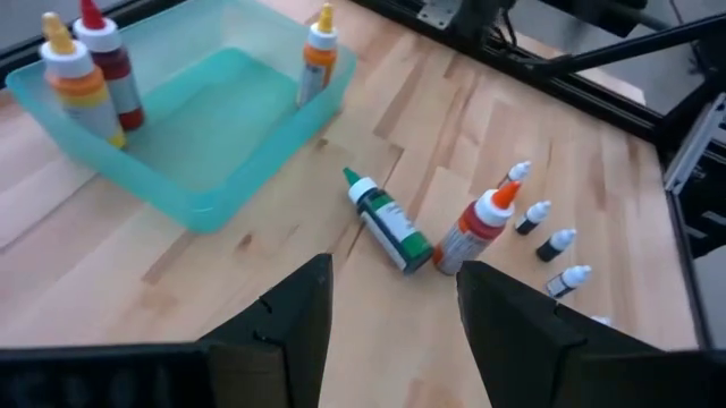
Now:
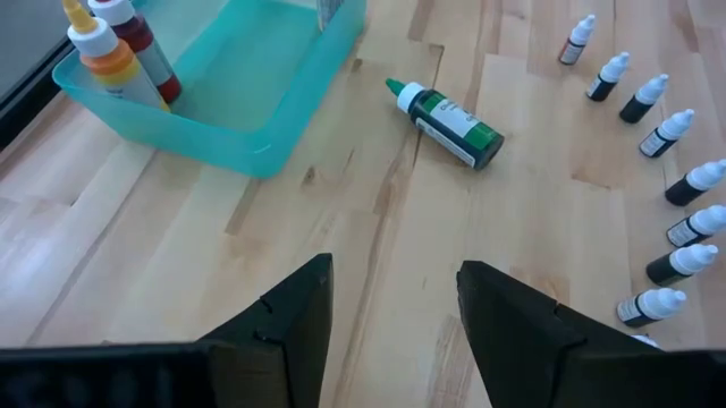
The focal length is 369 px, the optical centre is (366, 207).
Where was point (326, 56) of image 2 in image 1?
[293, 133]
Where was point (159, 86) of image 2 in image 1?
[121, 114]
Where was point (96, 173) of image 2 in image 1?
[19, 183]
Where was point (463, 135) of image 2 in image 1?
[401, 239]
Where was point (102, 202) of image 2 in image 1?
[13, 215]
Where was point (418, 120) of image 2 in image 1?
[363, 213]
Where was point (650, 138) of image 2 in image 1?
[555, 280]
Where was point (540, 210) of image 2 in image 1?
[452, 325]
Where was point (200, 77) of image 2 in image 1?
[166, 115]
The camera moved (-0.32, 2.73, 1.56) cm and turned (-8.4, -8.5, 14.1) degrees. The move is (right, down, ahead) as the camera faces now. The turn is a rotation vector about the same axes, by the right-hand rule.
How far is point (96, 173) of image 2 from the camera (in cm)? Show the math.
Match in image 1: (19, 183)
Lens distortion: small
Corrected for the turn = (19, 183) rotated by (8.4, 8.5, -14.1) degrees = (107, 205)
Disparity in y = 205 - 173 = 32 px
Pixels from centre = 205 - 207 = -2 px
Depth = (focal length · move down - pixels from centre · move ahead) / disparity = (369 · 2.73 - (-2) · 1.56) / 32 = (1007.37 - (-3.12)) / 32 = 1010.49 / 32 = 31.6 cm
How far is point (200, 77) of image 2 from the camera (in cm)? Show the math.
Match in image 1: (166, 115)
Lens distortion: small
Corrected for the turn = (166, 115) rotated by (8.4, 8.5, -14.1) degrees = (204, 109)
Disparity in y = 109 - 77 = 32 px
Pixels from centre = 109 - 207 = -98 px
Depth = (focal length · move down - pixels from centre · move ahead) / disparity = (369 · 2.73 - (-98) · 1.56) / 32 = (1007.37 - (-152.88)) / 32 = 1160.25 / 32 = 36.3 cm
